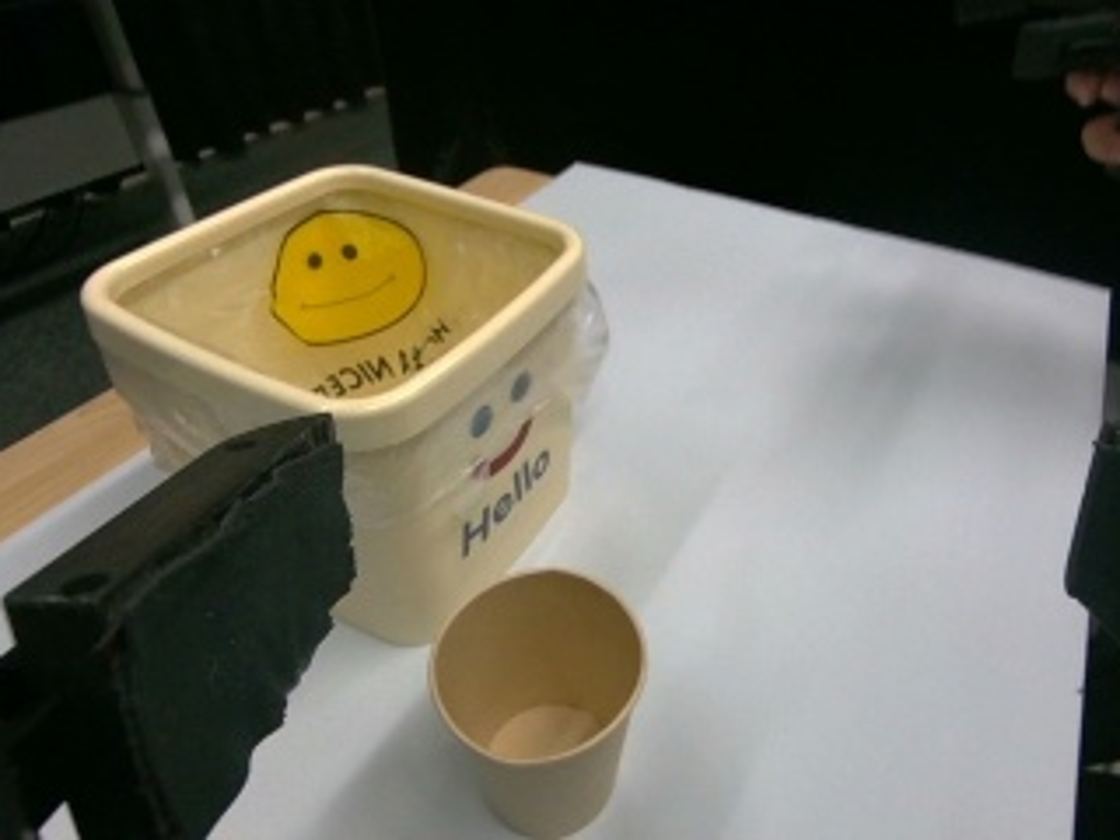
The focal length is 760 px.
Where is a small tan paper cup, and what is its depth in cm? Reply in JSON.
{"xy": [537, 656], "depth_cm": 30.5}
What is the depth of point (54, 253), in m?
1.92
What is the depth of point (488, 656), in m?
0.29
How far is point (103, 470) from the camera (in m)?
0.46
